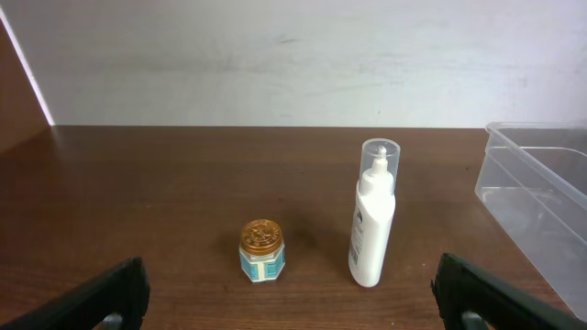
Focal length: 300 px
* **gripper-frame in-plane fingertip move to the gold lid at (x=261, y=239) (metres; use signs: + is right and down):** -0.030, 0.109
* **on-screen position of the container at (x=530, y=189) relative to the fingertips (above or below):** above
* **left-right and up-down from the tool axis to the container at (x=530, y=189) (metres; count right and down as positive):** 0.250, 0.087
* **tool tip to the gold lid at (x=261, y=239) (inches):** 7.2
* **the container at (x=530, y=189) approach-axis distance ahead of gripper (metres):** 0.199
